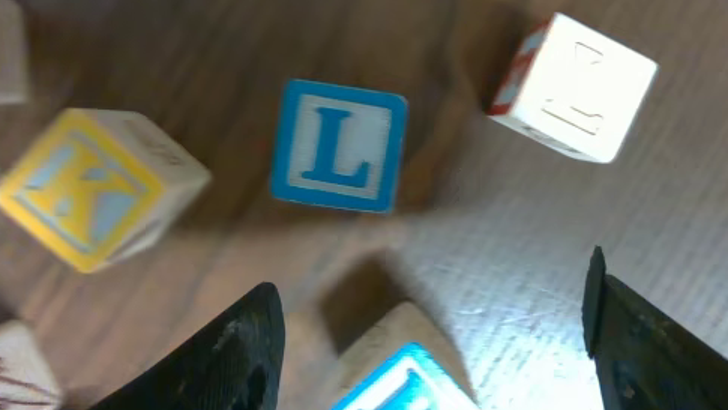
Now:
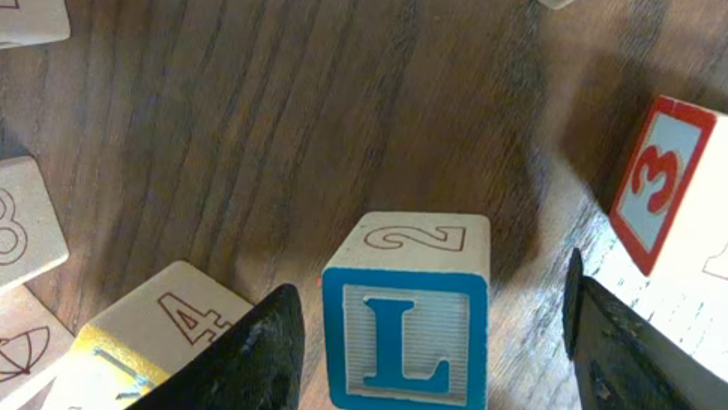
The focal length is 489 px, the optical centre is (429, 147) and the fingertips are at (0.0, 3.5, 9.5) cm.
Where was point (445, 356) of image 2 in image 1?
[367, 159]
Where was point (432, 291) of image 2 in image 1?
[366, 105]
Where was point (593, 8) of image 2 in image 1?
out of view
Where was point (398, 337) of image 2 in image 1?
[335, 139]
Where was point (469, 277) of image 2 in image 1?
[394, 98]
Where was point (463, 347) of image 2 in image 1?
[381, 152]
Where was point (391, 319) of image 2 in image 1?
[331, 124]
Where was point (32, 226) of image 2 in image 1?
[9, 57]
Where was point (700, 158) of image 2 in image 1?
[544, 38]
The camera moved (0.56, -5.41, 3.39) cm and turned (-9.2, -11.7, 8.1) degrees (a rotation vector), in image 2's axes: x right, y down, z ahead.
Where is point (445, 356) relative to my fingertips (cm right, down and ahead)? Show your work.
Match in image 1: (367, 159)
Lens distortion: small
With the camera's turn undone = (367, 159) rotated by (9.2, 11.7, -8.1) degrees = (464, 82)
Disparity in y = 82 - 356 = -274 px
Pixels from centre = 82 - 147 = -65 px
Depth = (focal length · move down - pixels from centre · move ahead) / disparity = (489 · (-5.41) - (-65) · 3.39) / (-274) = (-2645.49 - (-220.35)) / (-274) = -2425.14 / (-274) = 8.9 cm
Right of the camera = (x - centre x) · depth / focal length = (445 - 429) · 8.9 / 489 = 0.3 cm
Down from the camera = (y - centre y) · depth / focal length = (356 - 147) · 8.9 / 489 = 3.8 cm
From the fingertips = (right, down, depth) - fingertips = (0.3, 3.8, 8.9) - (0.0, 3.5, 9.5) = (0.3, 0.3, -0.6) cm
If I closed now, would that point be between the fingertips? yes
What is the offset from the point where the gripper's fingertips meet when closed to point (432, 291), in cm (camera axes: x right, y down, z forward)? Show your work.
Match in image 1: (366, 105)
Lens distortion: small
With the camera's turn undone = (366, 105) rotated by (9.2, 11.7, -8.1) degrees = (455, 27)
Disparity in y = 27 - 291 = -264 px
Pixels from centre = 27 - 147 = -120 px
Depth = (focal length · move down - pixels from centre · move ahead) / disparity = (489 · (-5.41) - (-120) · 3.39) / (-264) = (-2645.49 - (-406.8)) / (-264) = -2238.69 / (-264) = 8.5 cm
Right of the camera = (x - centre x) · depth / focal length = (432 - 429) · 8.5 / 489 = 0.1 cm
Down from the camera = (y - centre y) · depth / focal length = (291 - 147) · 8.5 / 489 = 2.5 cm
From the fingertips = (right, down, depth) - fingertips = (0.1, 2.5, 8.5) - (0.0, 3.5, 9.5) = (0.1, -1.0, -1.0) cm
If I closed now, would that point be between the fingertips? maybe
